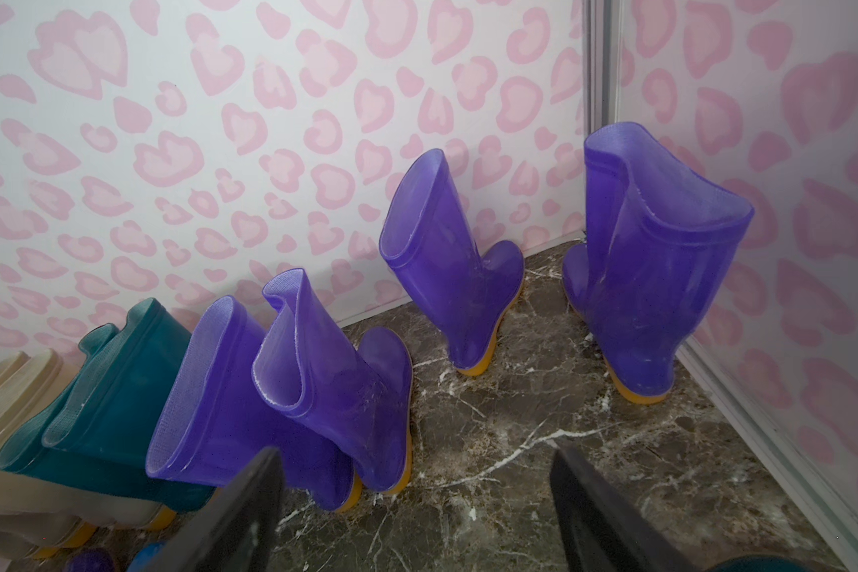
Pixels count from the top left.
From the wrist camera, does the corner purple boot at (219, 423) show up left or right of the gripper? Left
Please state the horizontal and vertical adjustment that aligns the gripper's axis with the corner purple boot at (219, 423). Left: 163 millimeters, down: 139 millimeters
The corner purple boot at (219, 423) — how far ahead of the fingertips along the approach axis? 133 millimeters
